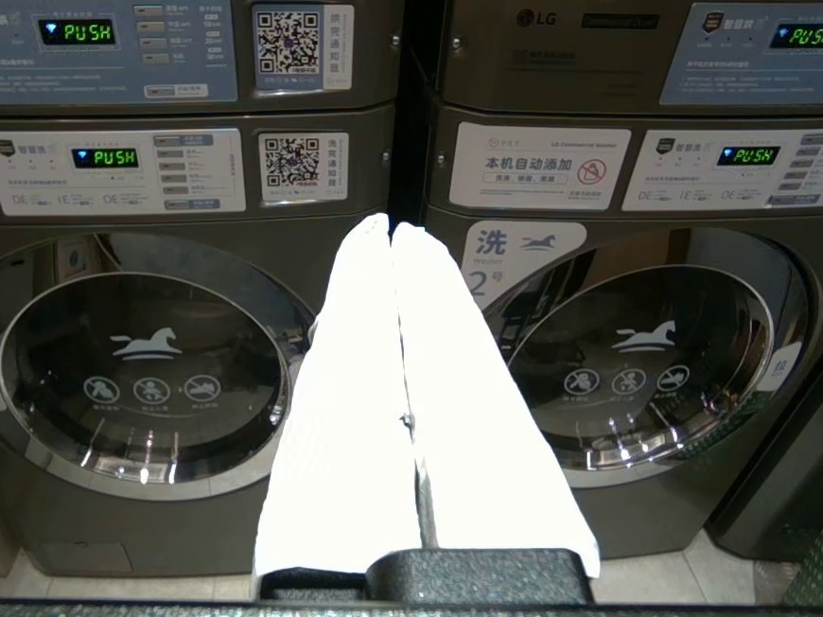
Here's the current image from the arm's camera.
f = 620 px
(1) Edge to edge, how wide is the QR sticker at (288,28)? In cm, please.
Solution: About 6.2 cm.
